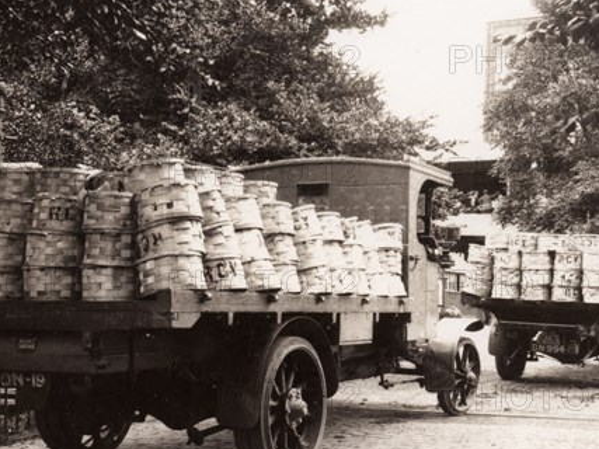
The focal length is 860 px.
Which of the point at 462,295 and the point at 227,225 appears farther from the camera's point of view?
the point at 462,295

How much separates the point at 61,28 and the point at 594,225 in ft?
58.5

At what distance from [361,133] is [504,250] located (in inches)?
143

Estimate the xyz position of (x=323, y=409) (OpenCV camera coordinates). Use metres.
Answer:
(0.18, 1.40, 6.51)

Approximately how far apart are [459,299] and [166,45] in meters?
6.88

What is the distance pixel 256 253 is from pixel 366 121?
934 centimetres

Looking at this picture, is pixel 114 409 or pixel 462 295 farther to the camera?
pixel 462 295

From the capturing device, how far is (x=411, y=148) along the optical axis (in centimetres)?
1550

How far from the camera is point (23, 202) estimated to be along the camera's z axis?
17.0 feet

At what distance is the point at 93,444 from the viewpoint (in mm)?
6787

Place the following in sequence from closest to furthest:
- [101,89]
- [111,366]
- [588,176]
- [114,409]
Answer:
1. [111,366]
2. [114,409]
3. [101,89]
4. [588,176]

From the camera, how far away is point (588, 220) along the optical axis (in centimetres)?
2297

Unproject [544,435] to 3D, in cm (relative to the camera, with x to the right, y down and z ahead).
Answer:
(231, 198, 805)

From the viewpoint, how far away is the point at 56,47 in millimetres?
8490

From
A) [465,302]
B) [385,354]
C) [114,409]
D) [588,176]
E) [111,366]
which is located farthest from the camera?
[588,176]

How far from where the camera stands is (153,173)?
5077mm

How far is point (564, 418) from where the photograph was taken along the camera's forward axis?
912 centimetres

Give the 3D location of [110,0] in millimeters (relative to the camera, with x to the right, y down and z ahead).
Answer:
(-1697, -2005, 7715)

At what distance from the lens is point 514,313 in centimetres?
1180

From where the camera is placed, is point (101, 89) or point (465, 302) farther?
point (101, 89)

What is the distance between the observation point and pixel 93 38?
7994mm

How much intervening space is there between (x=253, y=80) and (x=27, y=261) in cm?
951

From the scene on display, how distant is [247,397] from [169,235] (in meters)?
1.35
